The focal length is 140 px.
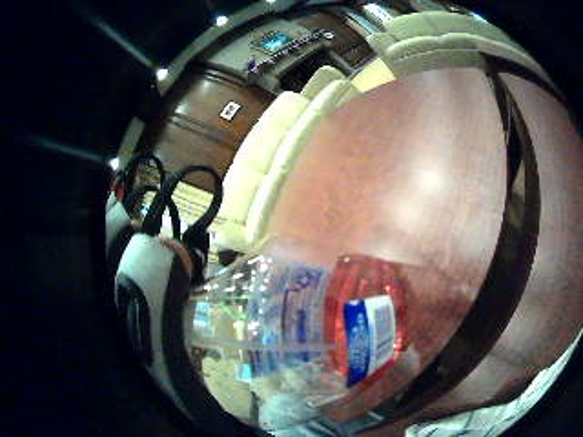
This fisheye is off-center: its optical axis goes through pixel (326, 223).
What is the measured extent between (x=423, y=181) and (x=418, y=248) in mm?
76

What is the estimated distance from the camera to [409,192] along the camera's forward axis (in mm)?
142

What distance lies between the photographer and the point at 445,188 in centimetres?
11.0

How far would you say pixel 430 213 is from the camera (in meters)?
0.117

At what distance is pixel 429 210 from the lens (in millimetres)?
120

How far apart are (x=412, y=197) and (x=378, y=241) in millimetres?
65

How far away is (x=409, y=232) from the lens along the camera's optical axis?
0.430ft

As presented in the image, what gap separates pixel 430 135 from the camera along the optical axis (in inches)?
5.18

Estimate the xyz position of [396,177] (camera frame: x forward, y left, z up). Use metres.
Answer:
(0.160, -0.090, 0.059)

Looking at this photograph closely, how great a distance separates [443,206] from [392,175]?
3.10 inches

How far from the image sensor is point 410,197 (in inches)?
5.48

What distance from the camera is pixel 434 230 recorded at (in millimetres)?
110

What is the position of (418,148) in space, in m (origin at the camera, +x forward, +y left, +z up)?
(0.143, -0.120, 0.098)

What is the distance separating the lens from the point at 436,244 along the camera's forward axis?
10.5 cm

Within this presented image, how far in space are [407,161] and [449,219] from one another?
94 millimetres

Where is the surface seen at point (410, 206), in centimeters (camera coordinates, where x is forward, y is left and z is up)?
(13.7, -9.3, 1.8)
